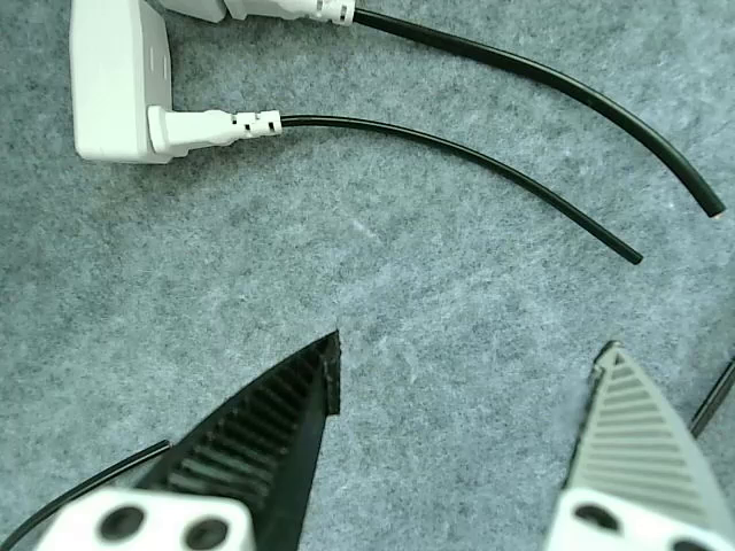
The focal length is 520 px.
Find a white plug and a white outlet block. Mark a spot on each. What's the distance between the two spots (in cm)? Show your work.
White plug: at (211, 123), depth ≈ 15.9 cm
White outlet block: at (116, 79), depth ≈ 14.9 cm
Difference across the image ≈ 2.6 cm
Depth difference = 15.9 - 14.9 = 1.0 cm
Total distance = sqrt(difference across the image^2 + depth difference^2) = sqrt(2.6^2 + 1.0^2) = 2.8 cm
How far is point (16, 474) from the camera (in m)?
0.212
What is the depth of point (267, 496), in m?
0.082
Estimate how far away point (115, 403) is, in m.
0.203
